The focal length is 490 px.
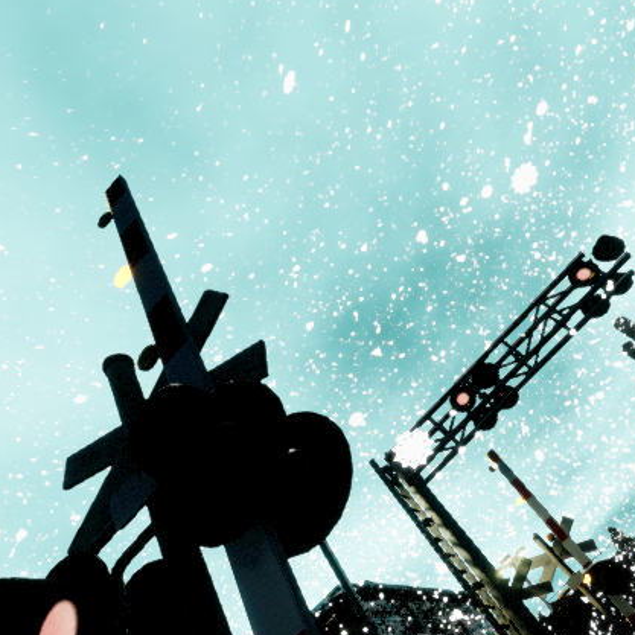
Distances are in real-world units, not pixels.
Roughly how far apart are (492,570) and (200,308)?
9788 millimetres

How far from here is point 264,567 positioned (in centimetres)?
203

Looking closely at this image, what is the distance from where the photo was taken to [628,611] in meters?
9.24

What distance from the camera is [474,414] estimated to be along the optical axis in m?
11.7

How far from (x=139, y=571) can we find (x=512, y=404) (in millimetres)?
11494

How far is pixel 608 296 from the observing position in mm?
11809

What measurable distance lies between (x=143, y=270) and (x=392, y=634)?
1323 inches

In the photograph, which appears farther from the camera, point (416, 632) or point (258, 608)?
point (416, 632)

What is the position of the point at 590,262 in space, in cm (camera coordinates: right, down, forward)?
(657, -128, 1135)

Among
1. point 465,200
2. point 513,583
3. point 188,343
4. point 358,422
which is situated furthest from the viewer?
point 513,583

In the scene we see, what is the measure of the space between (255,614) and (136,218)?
143 inches

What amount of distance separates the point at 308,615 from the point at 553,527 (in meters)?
11.5

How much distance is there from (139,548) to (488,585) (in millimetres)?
9653

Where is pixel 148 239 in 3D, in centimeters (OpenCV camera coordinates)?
(-138, -61, 431)

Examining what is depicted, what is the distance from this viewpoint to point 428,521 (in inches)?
441

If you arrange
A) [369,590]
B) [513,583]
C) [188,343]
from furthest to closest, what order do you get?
1. [369,590]
2. [513,583]
3. [188,343]

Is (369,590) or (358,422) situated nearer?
(358,422)

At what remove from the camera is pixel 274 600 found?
1.92m

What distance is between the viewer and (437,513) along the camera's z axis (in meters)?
11.3

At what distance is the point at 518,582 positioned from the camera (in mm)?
10102

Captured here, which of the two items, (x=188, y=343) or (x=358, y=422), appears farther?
(x=188, y=343)

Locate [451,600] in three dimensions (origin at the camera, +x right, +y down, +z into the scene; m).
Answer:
(11.09, 23.47, 37.01)

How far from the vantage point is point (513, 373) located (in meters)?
11.6
